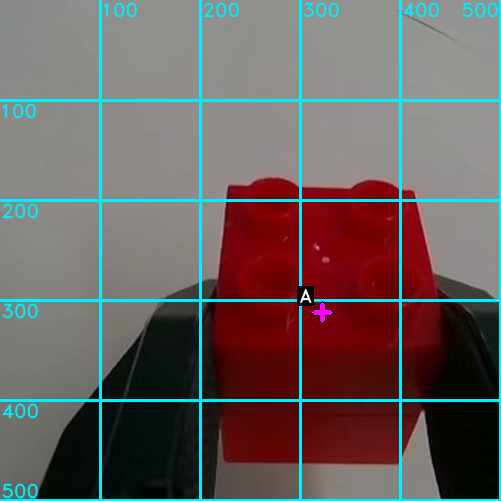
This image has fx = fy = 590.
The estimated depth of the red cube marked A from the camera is 7.7 centimeters.
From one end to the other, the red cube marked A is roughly 4.5 centimeters.
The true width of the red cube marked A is 3.0 centimeters.
